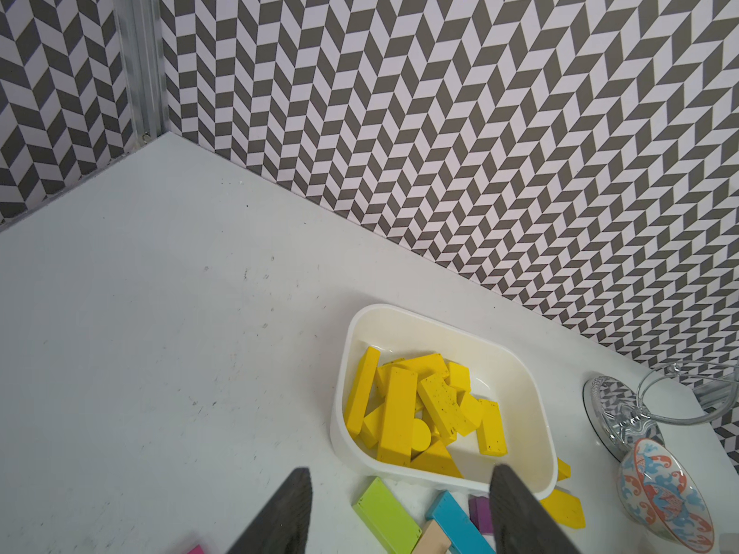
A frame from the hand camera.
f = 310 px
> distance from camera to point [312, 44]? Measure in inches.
Roughly 15.9 in.
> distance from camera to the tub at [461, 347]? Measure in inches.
Roughly 15.4 in.
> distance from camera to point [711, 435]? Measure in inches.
Roughly 22.9 in.
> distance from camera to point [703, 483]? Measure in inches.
Roughly 19.0 in.
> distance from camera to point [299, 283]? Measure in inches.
Roughly 16.1 in.
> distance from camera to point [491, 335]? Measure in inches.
Roughly 19.9 in.
